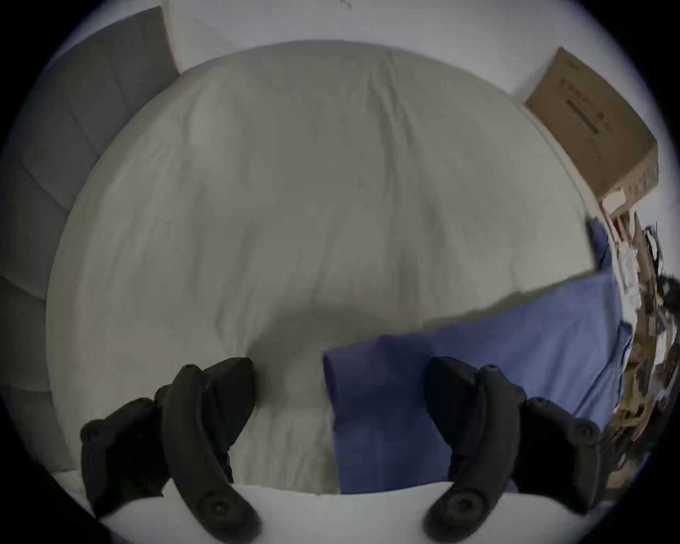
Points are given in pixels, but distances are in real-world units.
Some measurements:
[request] Give an estimate of the distance between point (416, 268) and point (466, 252).
[reply] The estimated distance from point (466, 252) to point (416, 268) is 3.6 centimetres.
[request] Can you tell if point (416, 268) is more than 5 centimetres away from the camera? Return a boolean.
[reply] True
[request] Is the distance from the camera to point (466, 252) greater than the distance to point (364, 117)? Return a boolean.
[reply] False
